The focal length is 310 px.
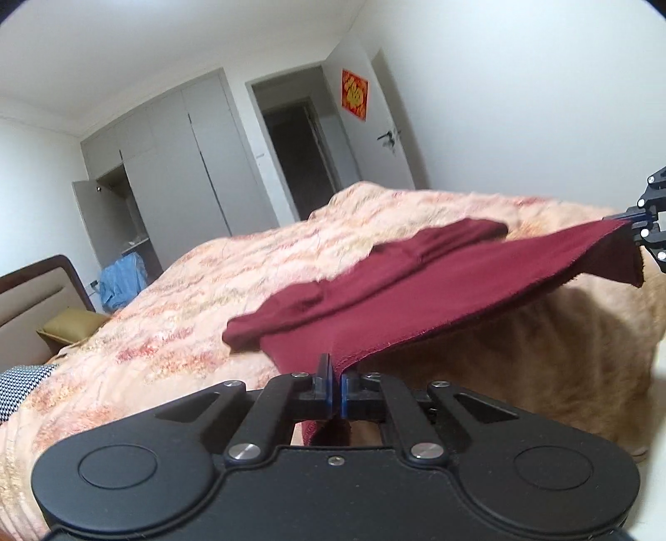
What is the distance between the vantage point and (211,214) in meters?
2.874

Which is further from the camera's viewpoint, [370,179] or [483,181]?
[370,179]

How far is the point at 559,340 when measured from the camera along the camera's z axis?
0.907 ft

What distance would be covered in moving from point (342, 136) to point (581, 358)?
171.96 inches

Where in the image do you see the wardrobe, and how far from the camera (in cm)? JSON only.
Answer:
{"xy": [183, 167], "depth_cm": 268.6}

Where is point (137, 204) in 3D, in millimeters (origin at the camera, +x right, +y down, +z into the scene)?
(-2062, -852, 2656)

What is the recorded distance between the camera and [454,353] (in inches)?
11.59

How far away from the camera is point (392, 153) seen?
8.127ft

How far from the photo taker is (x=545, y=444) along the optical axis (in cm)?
5.5

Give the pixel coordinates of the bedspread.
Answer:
[208,266]

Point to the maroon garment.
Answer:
(437,287)

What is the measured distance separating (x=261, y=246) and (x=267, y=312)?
1.032 meters

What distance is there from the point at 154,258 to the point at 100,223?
75.0cm

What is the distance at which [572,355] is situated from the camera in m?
0.260

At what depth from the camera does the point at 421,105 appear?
2.292m

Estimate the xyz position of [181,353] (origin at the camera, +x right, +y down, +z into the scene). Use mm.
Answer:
(-295, 125, 526)

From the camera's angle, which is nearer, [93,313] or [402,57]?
[93,313]

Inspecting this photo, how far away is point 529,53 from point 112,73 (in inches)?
134.21

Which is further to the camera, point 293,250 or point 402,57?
point 402,57

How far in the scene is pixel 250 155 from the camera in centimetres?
283.8
